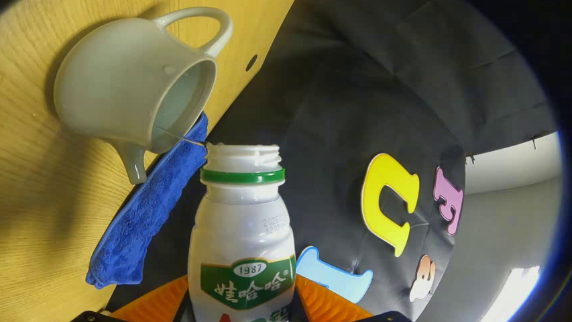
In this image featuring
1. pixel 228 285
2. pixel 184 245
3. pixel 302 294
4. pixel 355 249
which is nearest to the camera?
pixel 228 285

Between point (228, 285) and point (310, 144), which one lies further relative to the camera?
point (310, 144)

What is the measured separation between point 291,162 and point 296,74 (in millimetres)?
293

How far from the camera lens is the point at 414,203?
2.151ft

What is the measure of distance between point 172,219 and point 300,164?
0.329m

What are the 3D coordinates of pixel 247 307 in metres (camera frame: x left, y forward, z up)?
(0.013, 0.073, -0.073)

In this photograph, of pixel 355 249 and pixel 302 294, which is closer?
pixel 302 294

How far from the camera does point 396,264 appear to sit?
0.559m

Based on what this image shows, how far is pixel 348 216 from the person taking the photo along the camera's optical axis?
20.45 inches

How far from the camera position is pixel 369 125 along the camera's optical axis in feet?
2.099

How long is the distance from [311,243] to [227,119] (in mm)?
397

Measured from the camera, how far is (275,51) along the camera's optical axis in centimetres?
55.3

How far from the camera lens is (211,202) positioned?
0.273 ft

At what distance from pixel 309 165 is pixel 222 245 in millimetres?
465

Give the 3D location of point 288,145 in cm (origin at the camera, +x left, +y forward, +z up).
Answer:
(-0.8, 53.7, 4.5)

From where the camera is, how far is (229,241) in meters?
0.076

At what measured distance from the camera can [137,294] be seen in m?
0.302
